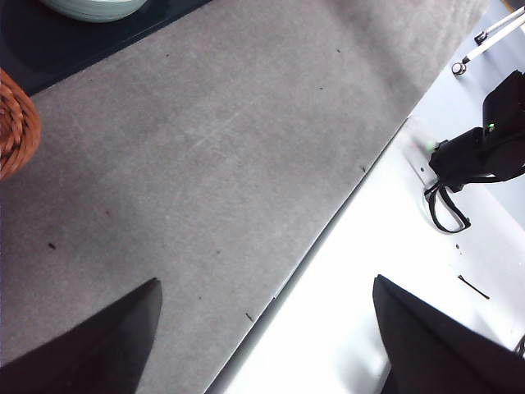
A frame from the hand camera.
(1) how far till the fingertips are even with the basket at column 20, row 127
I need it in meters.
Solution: 0.111 meters
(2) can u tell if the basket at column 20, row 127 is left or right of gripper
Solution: left
